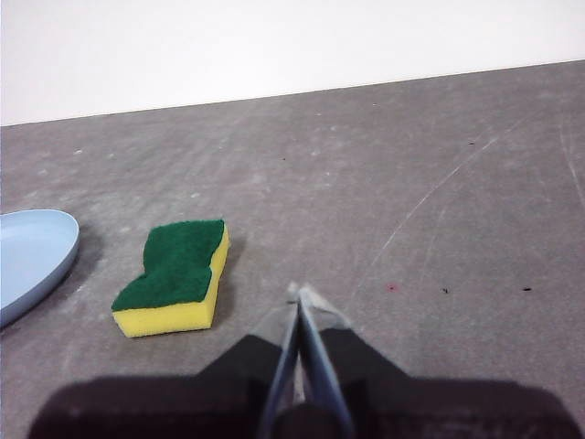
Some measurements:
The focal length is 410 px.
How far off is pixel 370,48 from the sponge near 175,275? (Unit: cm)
57.4
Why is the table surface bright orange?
It isn't; it's a dull grey-brown.
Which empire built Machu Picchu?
The Inca Empire
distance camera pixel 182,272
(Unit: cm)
31.1
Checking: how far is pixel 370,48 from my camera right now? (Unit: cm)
71.9
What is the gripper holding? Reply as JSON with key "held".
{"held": null}
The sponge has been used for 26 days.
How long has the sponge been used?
The sponge has been used for 26 days.
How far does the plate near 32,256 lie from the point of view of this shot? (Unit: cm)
41.3
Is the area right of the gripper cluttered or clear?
It is clear apart from a few small specks and scratches.
